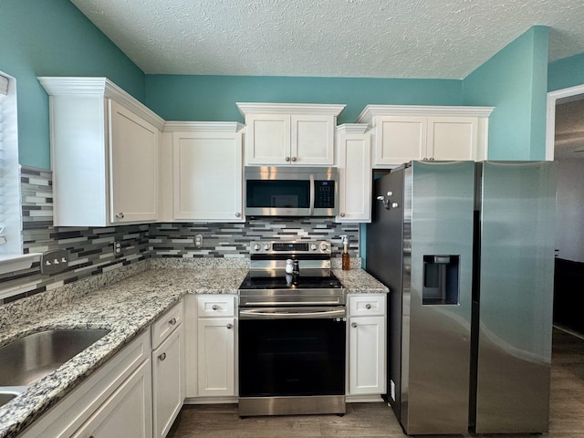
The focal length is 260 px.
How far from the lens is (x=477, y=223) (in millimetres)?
1653

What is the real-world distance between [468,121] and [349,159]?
1.01 meters

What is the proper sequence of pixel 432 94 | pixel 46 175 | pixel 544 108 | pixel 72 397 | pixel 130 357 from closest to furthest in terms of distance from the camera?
pixel 72 397 → pixel 130 357 → pixel 46 175 → pixel 544 108 → pixel 432 94

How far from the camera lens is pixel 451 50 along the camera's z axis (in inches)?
81.2

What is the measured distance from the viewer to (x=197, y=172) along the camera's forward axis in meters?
2.19

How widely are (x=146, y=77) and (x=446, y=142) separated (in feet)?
8.93

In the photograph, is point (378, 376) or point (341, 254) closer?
point (378, 376)

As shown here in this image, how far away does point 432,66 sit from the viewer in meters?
2.29

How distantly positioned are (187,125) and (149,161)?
0.44 m

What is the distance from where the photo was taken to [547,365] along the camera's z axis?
5.43 feet

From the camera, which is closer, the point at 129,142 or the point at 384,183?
the point at 129,142

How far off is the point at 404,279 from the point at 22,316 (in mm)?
2085

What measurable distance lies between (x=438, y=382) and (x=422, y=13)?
232 cm

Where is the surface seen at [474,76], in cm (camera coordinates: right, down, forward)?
(163, -128, 237)

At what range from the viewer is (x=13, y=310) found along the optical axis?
1.27 m

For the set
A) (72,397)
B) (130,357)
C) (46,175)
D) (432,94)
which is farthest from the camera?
(432,94)

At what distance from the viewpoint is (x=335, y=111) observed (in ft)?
7.00

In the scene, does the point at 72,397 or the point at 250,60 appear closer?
the point at 72,397

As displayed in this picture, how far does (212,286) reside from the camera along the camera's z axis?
1.92 meters

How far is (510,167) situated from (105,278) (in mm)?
2774

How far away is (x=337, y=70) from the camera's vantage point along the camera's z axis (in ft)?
7.78

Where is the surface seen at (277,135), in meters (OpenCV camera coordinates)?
(-0.11, -0.67, 2.13)

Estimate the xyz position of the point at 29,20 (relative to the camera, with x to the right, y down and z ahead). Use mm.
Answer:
(-1371, -1037, 1383)
